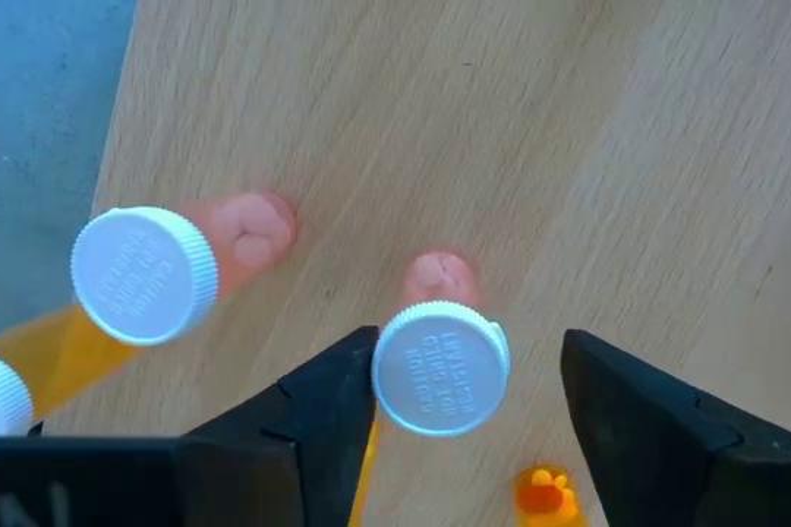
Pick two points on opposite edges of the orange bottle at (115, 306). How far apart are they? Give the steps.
Real span: about 2.4 cm
Edges: (76, 243), (141, 349)
Apparent span = sqrt((141 - 76)^2 + (349 - 243)^2) = 124 px
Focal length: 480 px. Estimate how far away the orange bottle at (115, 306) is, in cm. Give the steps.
Depth = focal length * real span / apparent span = 480 * 2.4 / 124 = 9.3 cm
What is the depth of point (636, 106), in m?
0.135
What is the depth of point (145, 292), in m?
0.094
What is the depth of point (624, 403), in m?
0.076
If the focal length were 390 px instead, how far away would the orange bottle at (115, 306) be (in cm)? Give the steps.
Depth = focal length * real span / apparent span = 390 * 2.4 / 124 = 7.5 cm
